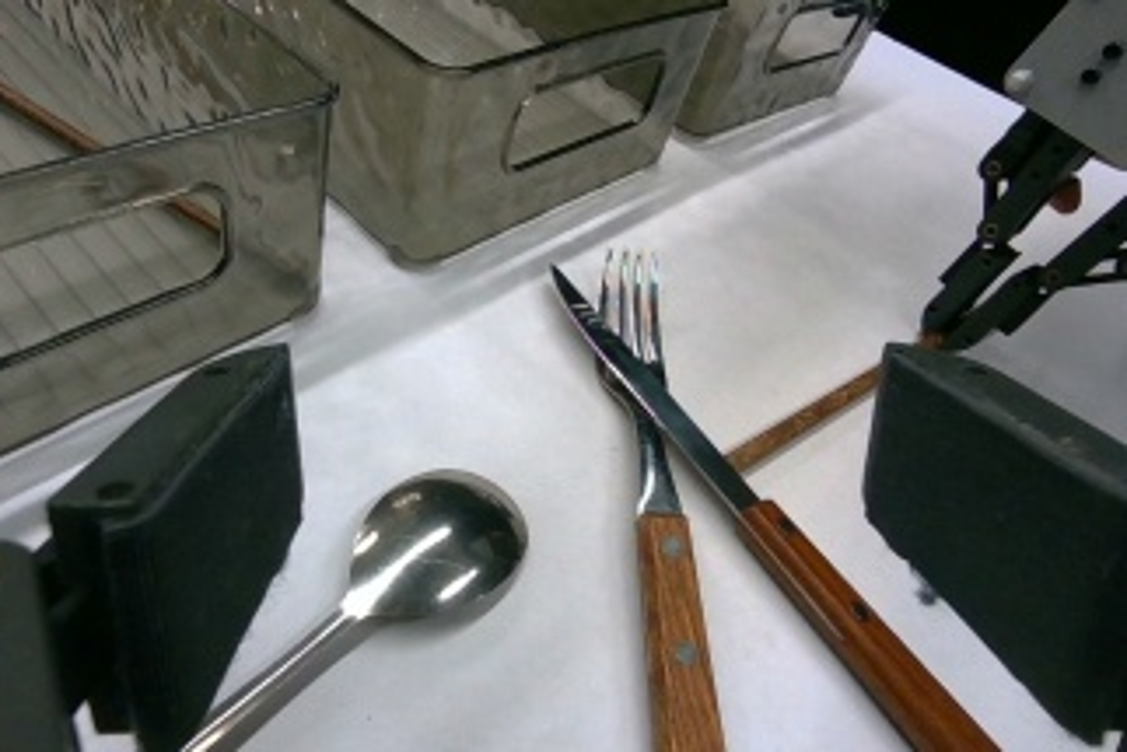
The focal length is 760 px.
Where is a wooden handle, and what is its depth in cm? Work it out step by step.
Pixel: (677, 648)
Endpoints: (647, 636), (706, 630)
Size in the image = sqrt((706 - 647)^2 + (636 - 630)^2) = 59 px
Actual size: about 1.5 cm
Distance = focal length * actual size / size in the image = 760 * 1.5 / 59 = 19.3 cm
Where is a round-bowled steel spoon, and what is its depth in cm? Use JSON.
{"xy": [439, 536], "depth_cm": 19.3}
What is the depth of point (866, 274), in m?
0.325
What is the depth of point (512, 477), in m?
0.214
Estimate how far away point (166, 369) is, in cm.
20.7
